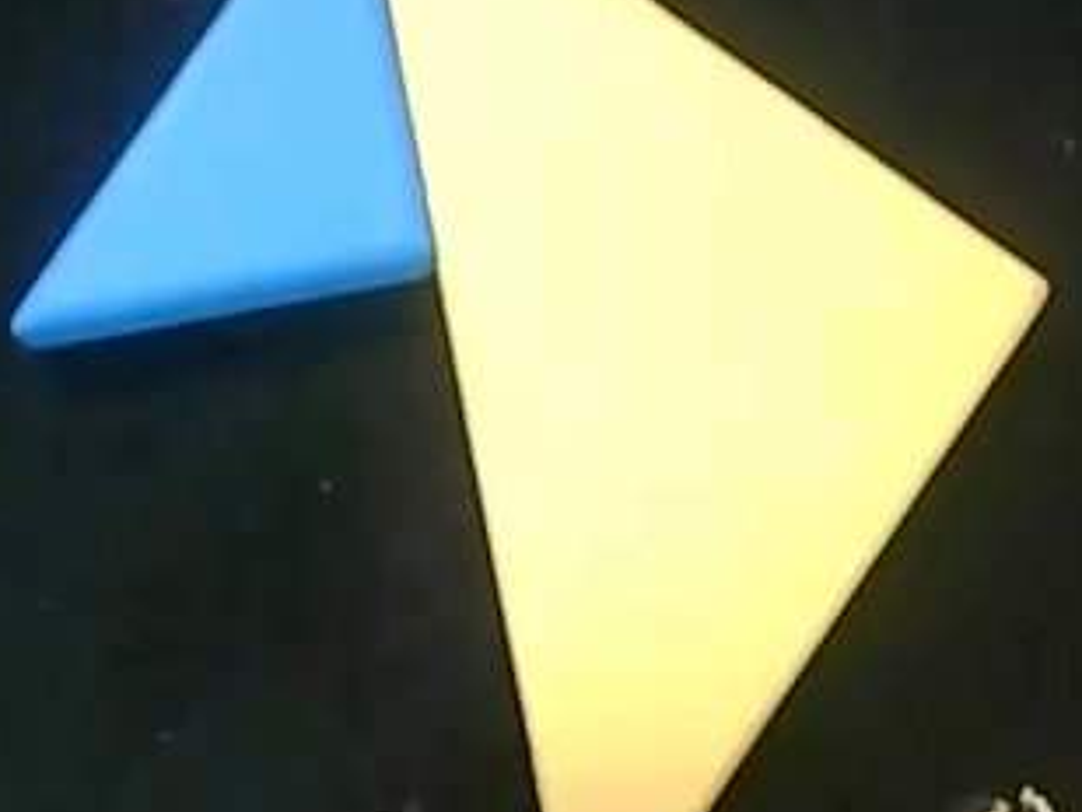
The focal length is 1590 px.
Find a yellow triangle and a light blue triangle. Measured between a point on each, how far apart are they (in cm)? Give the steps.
Yellow triangle: at (684, 439), depth ≈ 13.2 cm
Light blue triangle: at (257, 152), depth ≈ 12.9 cm
Offset across the image ≈ 4.2 cm
Depth offset = 13.2 - 12.9 = 0.3 cm
Total distance = √(offset across the image² + depth offset²) = √(4.2² + 0.3²) = 4.2 cm
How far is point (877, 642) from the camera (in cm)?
13.5
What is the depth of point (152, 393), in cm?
13.2
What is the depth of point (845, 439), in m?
0.13
